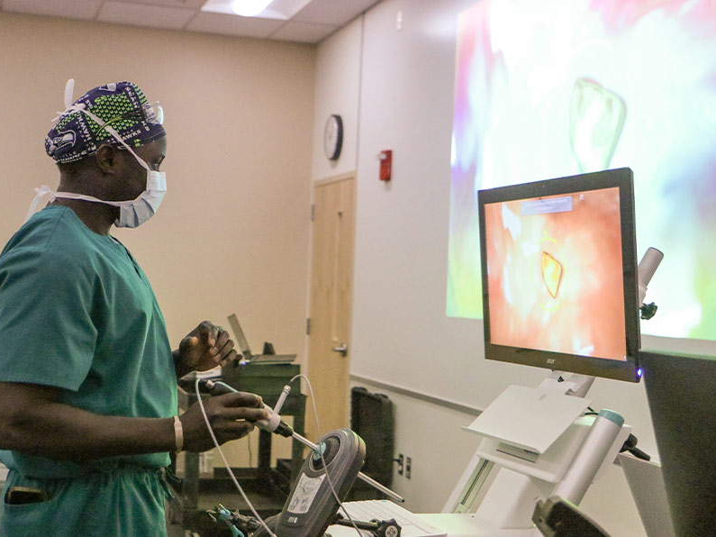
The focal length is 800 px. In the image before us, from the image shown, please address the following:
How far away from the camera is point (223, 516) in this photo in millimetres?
1418

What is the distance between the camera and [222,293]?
18.5ft

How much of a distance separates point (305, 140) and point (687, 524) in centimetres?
510

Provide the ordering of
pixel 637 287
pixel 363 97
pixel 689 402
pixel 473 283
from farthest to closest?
pixel 363 97 > pixel 473 283 > pixel 637 287 > pixel 689 402

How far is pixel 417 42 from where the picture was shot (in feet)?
13.8

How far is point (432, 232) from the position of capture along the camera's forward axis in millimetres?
3941

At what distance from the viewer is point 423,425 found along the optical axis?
3970mm

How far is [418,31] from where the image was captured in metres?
4.19

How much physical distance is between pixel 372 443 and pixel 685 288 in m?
2.32

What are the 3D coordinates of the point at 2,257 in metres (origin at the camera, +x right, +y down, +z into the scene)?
(-0.56, -0.02, 1.26)

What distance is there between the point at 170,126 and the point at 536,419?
4.34 meters

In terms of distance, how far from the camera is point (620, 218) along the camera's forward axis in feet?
5.36

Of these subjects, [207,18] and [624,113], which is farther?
[207,18]

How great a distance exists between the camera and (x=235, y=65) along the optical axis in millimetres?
5633

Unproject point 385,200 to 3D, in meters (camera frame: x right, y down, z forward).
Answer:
(0.16, -0.38, 4.48)

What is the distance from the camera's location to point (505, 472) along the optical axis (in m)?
1.81

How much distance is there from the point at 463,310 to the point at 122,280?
244cm

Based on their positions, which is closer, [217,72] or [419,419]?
[419,419]

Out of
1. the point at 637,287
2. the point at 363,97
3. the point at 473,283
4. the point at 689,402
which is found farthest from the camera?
the point at 363,97

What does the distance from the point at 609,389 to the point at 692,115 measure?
92 cm

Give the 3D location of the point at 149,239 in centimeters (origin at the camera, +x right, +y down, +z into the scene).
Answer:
(-143, -20, 544)

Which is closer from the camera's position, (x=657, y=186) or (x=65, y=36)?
(x=657, y=186)

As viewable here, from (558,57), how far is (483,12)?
680 millimetres
